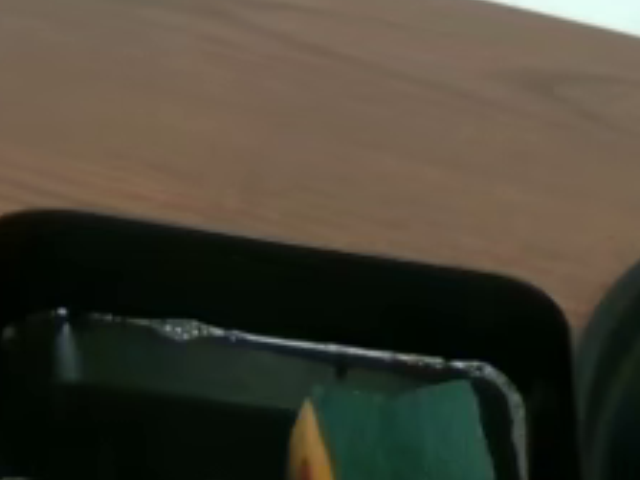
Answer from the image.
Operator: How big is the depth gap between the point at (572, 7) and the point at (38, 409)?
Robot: 11.0 in.
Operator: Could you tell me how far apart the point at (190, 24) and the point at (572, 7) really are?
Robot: 9.5 in.
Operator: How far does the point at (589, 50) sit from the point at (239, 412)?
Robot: 14.0 in.
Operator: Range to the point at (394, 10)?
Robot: 22.6 in.
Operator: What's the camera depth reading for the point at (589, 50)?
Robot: 21.9 in.
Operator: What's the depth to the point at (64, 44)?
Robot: 19.7 in.
